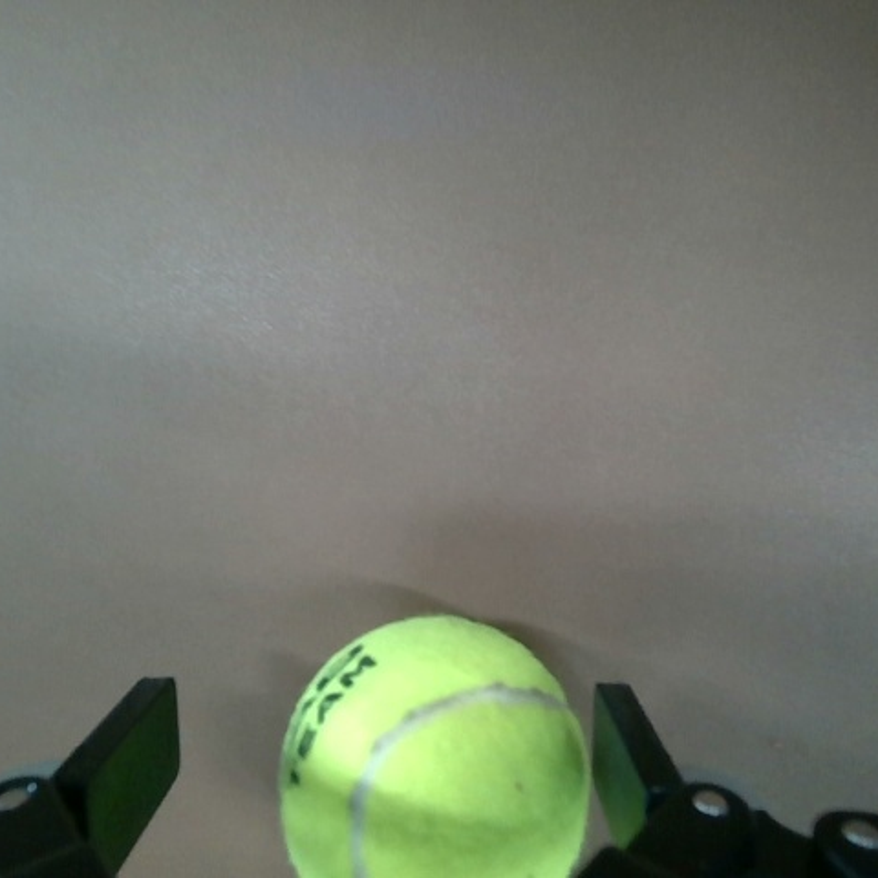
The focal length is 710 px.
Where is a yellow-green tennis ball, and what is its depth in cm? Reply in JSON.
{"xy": [436, 760], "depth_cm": 13.2}
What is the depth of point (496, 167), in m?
0.18
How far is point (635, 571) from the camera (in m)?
0.17
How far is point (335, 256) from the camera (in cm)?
18.3
